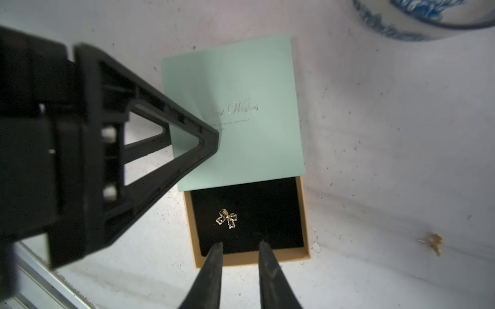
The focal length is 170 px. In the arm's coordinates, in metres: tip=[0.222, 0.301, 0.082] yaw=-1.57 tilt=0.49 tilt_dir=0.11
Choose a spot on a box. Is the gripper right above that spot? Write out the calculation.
Box: at (267, 204)
Going straight down, the gripper lands at: (247, 217)
Gap right in the image ~ 0.017 m
Gap up in the image ~ 0.011 m
Image right, in the arm's axes = (cos(yaw), sin(yaw)) = (cos(-1.57), sin(-1.57)) = (0.001, -1.000)
Image up, in the arm's axes = (-sin(yaw), cos(yaw)) = (1.000, 0.001)
Move = gap right * image right + gap up * image up = 0.017 * (0.001, -1.000) + 0.011 * (1.000, 0.001) = (0.011, -0.017) m
New position = tip + move = (0.222, 0.301) + (0.011, -0.017) = (0.233, 0.284) m
Distance to move = sqrt(0.011**2 + (-0.017)**2) = 0.02025 m
Lined up (within 0.02 m)? 0.02025 >= 0.02, so no
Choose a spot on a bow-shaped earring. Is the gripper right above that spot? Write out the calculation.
Bow-shaped earring: at (231, 217)
Going straight down, the gripper lands at: (247, 217)
Gap right in the image ~ -0.015 m
Gap up in the image ~ 0.000 m
Image right, in the arm's axes = (cos(yaw), sin(yaw)) = (cos(-1.57), sin(-1.57)) = (0.001, -1.000)
Image up, in the arm's axes = (-sin(yaw), cos(yaw)) = (1.000, 0.001)
Move = gap right * image right + gap up * image up = -0.015 * (0.001, -1.000) + 0.000 * (1.000, 0.001) = (0.000, 0.015) m
New position = tip + move = (0.222, 0.301) + (0.000, 0.015) = (0.222, 0.316) m
Distance to move = sqrt(0.000**2 + 0.015**2) = 0.015 m
Lined up (within 0.02 m)? 0.015 < 0.02, so yes
